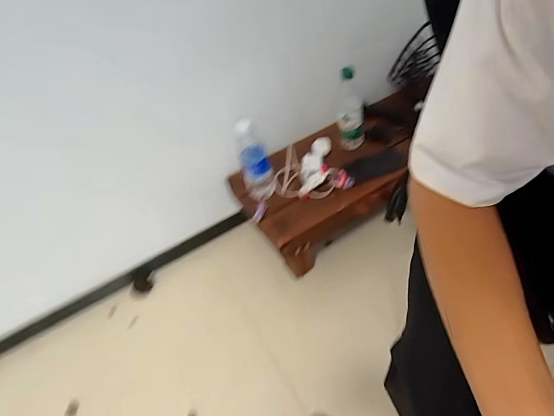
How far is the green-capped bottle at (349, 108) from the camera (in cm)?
96.1
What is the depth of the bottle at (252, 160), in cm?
87.8
